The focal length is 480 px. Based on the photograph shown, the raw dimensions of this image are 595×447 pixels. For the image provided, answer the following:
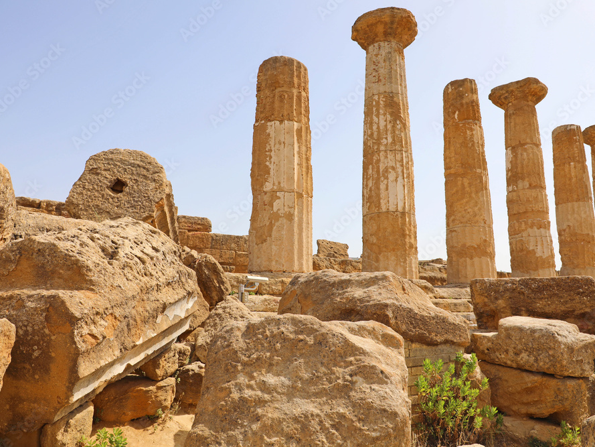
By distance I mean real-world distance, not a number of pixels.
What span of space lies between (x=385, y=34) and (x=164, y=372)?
914 centimetres

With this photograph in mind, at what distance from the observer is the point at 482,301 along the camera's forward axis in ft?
20.5

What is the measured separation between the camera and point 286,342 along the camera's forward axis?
2962 mm

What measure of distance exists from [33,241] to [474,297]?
17.0 ft

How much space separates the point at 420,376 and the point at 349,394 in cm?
145

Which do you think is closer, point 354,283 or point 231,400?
point 231,400

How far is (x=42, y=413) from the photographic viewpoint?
279 cm

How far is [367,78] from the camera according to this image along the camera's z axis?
10.9 meters

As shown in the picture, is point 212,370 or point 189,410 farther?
point 189,410

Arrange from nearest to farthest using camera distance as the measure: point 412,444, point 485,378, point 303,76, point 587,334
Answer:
point 412,444 < point 485,378 < point 587,334 < point 303,76

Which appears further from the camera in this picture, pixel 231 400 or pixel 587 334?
pixel 587 334

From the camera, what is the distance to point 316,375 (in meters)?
2.79

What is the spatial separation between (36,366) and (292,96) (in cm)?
780

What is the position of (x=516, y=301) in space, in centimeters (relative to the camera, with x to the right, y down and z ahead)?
(272, 96, 601)

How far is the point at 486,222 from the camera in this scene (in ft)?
42.2

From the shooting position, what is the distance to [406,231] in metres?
10.1

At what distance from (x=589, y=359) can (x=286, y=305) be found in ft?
9.95

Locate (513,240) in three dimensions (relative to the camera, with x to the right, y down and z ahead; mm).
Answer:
(6666, 518, 14977)

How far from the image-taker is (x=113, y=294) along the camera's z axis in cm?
323

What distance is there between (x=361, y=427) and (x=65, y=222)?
3.91 m

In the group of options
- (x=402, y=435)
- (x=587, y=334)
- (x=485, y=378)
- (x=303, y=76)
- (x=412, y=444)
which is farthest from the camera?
(x=303, y=76)

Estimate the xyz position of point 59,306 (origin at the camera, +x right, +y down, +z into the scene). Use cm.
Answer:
(-141, 49, 281)

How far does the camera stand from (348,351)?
114 inches
